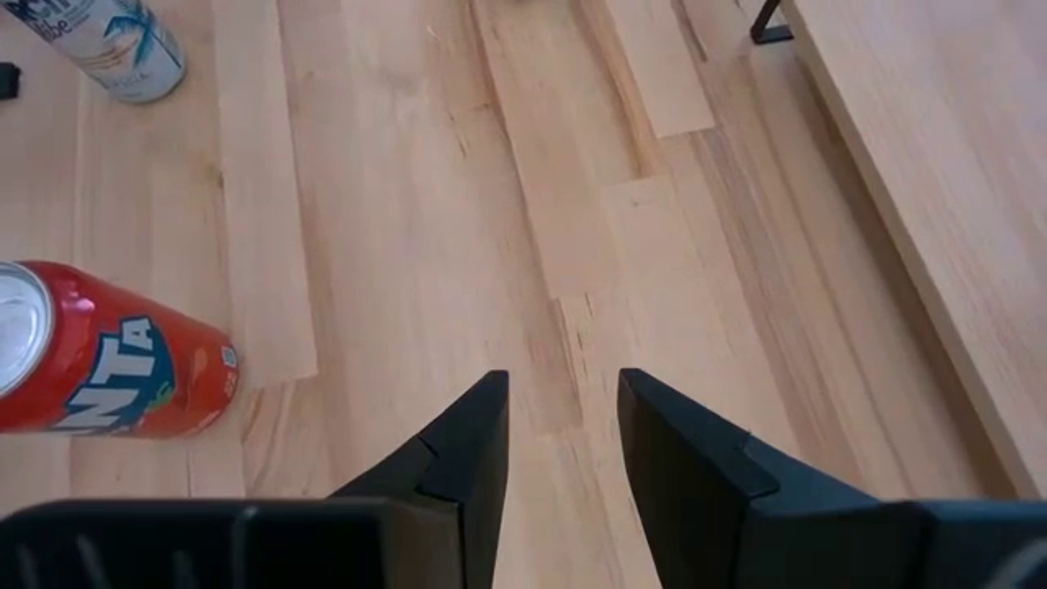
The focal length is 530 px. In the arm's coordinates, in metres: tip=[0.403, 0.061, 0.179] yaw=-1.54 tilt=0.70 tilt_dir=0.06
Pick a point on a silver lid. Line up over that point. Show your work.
Silver lid: pixel (26, 311)
Spot straight below the gripper: (549, 446)
Offset right in the image ≈ -0.186 m
Offset up in the image ≈ 0.038 m
Image right, in the arm's axes = (cos(yaw), sin(yaw)) = (cos(-1.54), sin(-1.54)) = (0.031, -1.000)
Image up, in the arm's axes = (-sin(yaw), cos(yaw)) = (1.000, 0.031)
Move = offset right · image right + offset up · image up = -0.186 · (0.031, -1.000) + 0.038 · (1.000, 0.031) = (0.032, 0.187) m
Goal = tip + move = (0.403, 0.061) + (0.032, 0.187) = (0.435, 0.248) m
Length of the move = √(0.032² + 0.187²) = 0.190 m
Already lined up (within 0.02 m)? 0.190 ≥ 0.02, so no
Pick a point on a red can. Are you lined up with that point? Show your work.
Red can: pixel (118, 368)
Spot straight below the gripper: (549, 446)
Offset right in the image ≈ -0.170 m
Offset up in the image ≈ 0.023 m
Image right, in the arm's axes = (cos(yaw), sin(yaw)) = (cos(-1.54), sin(-1.54)) = (0.031, -1.000)
Image up, in the arm's axes = (-sin(yaw), cos(yaw)) = (1.000, 0.031)
Move = offset right · image right + offset up · image up = -0.170 · (0.031, -1.000) + 0.023 · (1.000, 0.031) = (0.018, 0.171) m
Goal = tip + move = (0.403, 0.061) + (0.018, 0.171) = (0.421, 0.232) m
Length of the move = √(0.018² + 0.171²) = 0.172 m
Lined up (within 0.02 m)? 0.172 ≥ 0.02, so no
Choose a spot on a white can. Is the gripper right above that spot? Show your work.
White can: pixel (107, 33)
Spot straight below the gripper: (549, 446)
Offset right in the image ≈ -0.251 m
Offset up in the image ≈ 0.224 m
Image right, in the arm's axes = (cos(yaw), sin(yaw)) = (cos(-1.54), sin(-1.54)) = (0.031, -1.000)
Image up, in the arm's axes = (-sin(yaw), cos(yaw)) = (1.000, 0.031)
Move = offset right · image right + offset up · image up = -0.251 · (0.031, -1.000) + 0.224 · (1.000, 0.031) = (0.216, 0.258) m
Goal = tip + move = (0.403, 0.061) + (0.216, 0.258) = (0.619, 0.319) m
Length of the move = √(0.216² + 0.258²) = 0.336 m
Lined up (within 0.02 m)? 0.336 ≥ 0.02, so no
